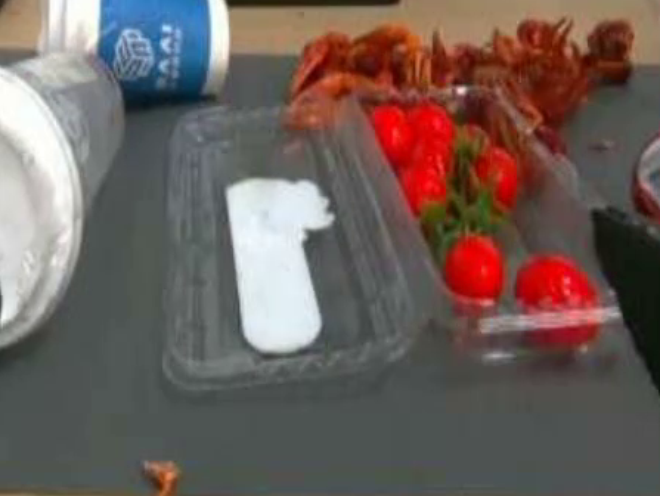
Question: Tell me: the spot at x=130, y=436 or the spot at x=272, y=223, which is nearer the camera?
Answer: the spot at x=130, y=436

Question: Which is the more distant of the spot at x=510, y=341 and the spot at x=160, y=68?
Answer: the spot at x=160, y=68

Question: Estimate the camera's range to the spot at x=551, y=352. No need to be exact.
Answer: 32 cm

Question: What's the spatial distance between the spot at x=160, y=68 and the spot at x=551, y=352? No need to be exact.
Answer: 29 cm

